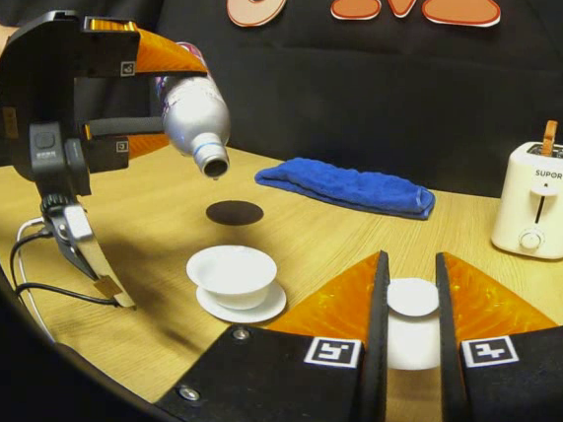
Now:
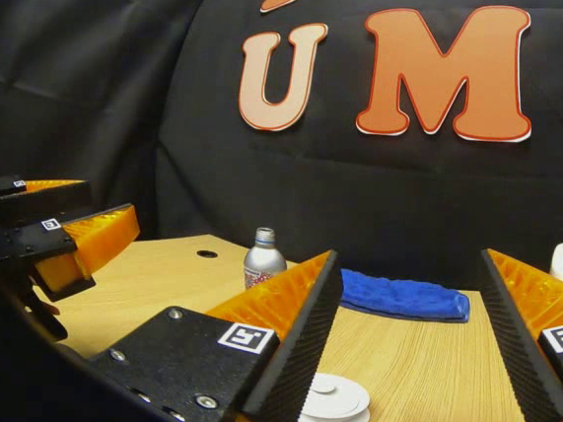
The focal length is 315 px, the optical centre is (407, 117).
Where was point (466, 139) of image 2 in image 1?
[435, 22]
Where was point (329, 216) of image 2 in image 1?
[304, 106]
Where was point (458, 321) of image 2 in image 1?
[417, 218]
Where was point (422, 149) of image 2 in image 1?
[393, 33]
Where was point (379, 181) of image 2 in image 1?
[351, 69]
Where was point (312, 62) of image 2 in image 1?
out of view
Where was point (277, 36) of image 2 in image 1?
out of view
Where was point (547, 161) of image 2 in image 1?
[517, 50]
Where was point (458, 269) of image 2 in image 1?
[426, 162]
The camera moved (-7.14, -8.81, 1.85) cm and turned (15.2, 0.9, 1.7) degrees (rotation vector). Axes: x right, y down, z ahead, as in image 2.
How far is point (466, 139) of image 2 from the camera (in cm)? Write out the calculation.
In image 1: (435, 22)
Lens distortion: too large to triangulate
Depth by eye ~ 59.0 cm
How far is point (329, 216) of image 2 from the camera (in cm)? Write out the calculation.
In image 1: (304, 106)
Lens distortion: too large to triangulate
Depth by eye ~ 65.1 cm
